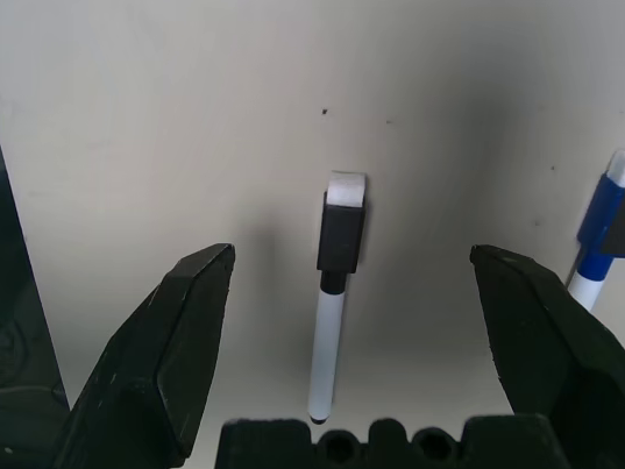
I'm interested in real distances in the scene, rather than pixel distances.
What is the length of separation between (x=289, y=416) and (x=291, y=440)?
0.14m

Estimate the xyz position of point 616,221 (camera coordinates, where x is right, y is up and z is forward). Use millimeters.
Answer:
(86, 4, 128)

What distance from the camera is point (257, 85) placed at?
12.1 cm

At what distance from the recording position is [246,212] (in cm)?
14.2

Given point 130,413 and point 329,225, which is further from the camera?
point 329,225

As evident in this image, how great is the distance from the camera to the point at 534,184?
0.13 m

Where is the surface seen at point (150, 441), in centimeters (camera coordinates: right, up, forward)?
(-2.8, -3.6, 7.9)

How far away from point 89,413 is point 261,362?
0.369 feet

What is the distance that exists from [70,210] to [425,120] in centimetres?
11.3

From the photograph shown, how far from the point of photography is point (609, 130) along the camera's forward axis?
0.400 ft

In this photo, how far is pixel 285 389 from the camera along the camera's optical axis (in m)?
0.18

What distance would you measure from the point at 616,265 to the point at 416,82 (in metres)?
0.09

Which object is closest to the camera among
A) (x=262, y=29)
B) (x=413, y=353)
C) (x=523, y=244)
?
(x=262, y=29)

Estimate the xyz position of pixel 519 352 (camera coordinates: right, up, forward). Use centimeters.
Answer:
(4.4, -2.5, 9.8)

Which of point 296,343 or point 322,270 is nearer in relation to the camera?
point 322,270

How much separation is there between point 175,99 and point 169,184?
2.7 centimetres

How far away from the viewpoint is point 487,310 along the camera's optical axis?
0.376 feet

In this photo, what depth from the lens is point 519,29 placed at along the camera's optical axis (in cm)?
11.0

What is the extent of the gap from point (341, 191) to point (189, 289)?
55mm

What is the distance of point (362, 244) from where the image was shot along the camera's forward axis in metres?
0.15

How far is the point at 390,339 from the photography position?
0.547 ft

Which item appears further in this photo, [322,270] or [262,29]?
[322,270]

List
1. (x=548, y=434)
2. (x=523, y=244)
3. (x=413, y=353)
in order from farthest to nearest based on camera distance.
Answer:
(x=413, y=353) → (x=523, y=244) → (x=548, y=434)
